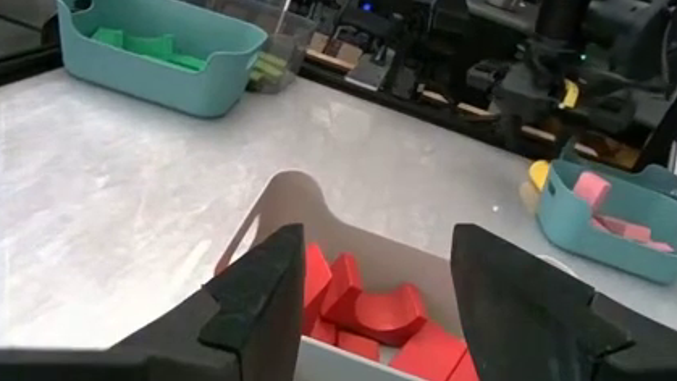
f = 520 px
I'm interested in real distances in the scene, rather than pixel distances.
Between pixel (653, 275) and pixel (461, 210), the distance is twenty centimetres.
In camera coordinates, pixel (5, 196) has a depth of thirty-five centimetres.
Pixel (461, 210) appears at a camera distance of fifty-six centimetres.
